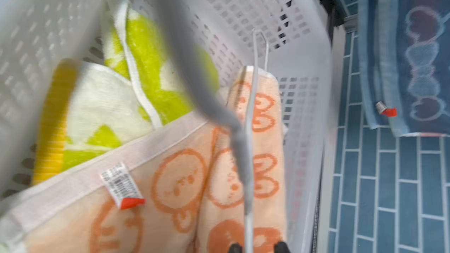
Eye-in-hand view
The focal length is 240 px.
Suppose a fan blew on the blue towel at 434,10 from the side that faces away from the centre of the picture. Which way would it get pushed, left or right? left
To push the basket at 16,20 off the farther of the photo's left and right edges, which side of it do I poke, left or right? left
